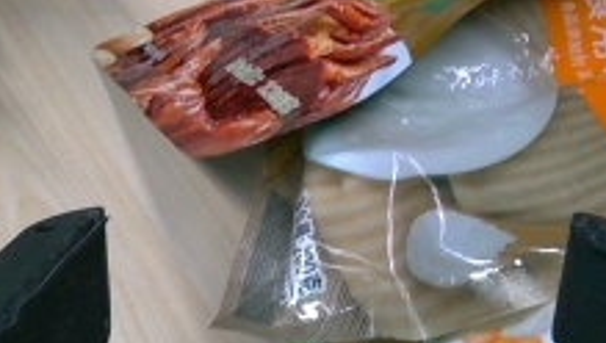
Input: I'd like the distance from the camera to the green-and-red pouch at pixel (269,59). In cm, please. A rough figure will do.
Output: About 21 centimeters
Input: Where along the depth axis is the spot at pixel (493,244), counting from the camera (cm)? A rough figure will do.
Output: About 15 centimeters
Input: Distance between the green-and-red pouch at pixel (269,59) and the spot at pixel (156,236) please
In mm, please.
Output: About 75 millimeters
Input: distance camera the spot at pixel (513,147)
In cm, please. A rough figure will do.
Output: About 17 centimeters
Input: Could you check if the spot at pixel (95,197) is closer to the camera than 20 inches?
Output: Yep
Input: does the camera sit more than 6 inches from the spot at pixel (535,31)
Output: Yep
